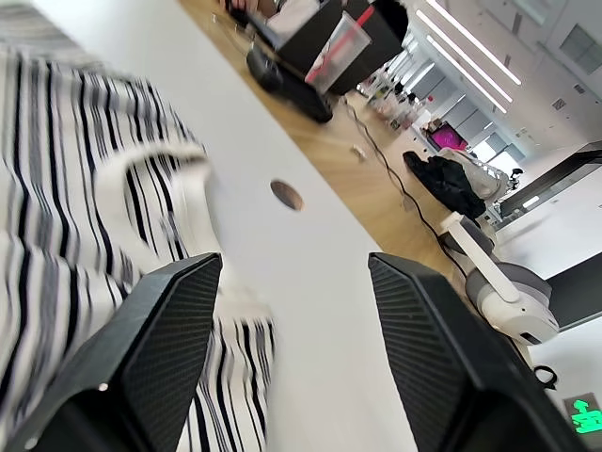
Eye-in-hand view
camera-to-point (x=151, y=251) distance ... 16.7 cm.
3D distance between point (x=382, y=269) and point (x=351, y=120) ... 83.6 cm.
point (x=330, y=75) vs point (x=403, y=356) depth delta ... 61.0 cm.
